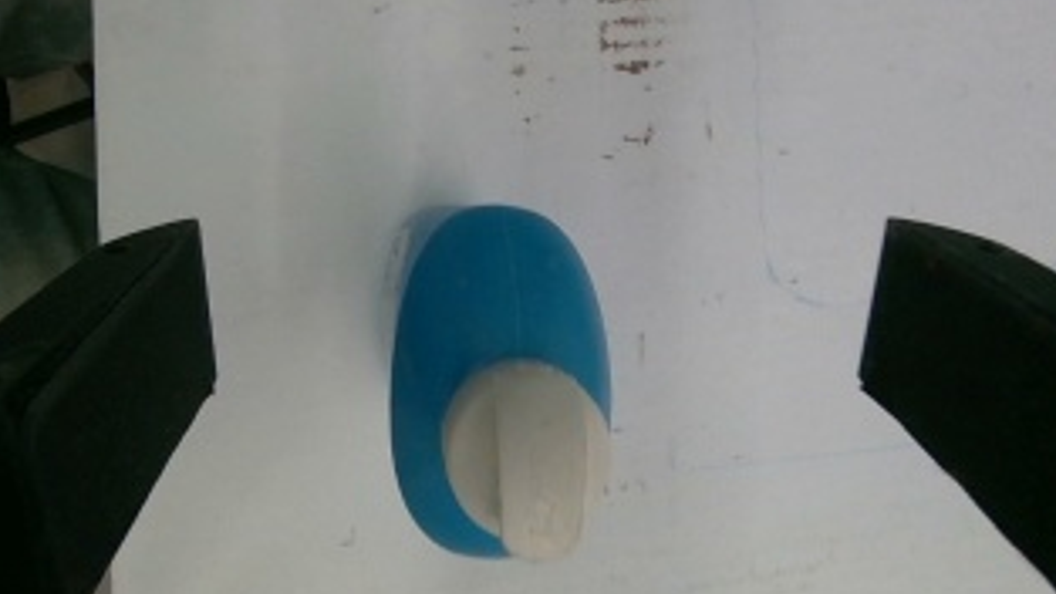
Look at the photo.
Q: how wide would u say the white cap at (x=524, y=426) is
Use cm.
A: Roughly 3.3cm
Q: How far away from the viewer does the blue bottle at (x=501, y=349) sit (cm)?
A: Roughly 15.5cm
